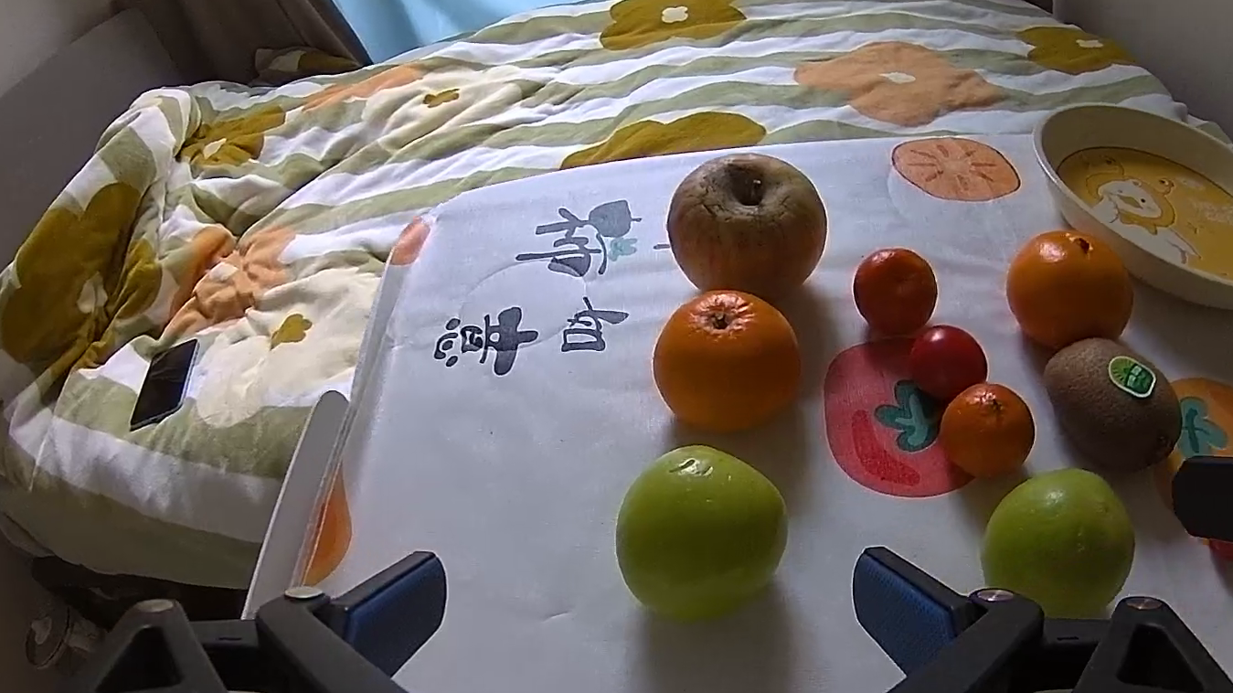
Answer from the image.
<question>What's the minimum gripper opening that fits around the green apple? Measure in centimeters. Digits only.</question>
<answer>5.3</answer>
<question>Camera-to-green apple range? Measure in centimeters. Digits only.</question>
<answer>20.2</answer>
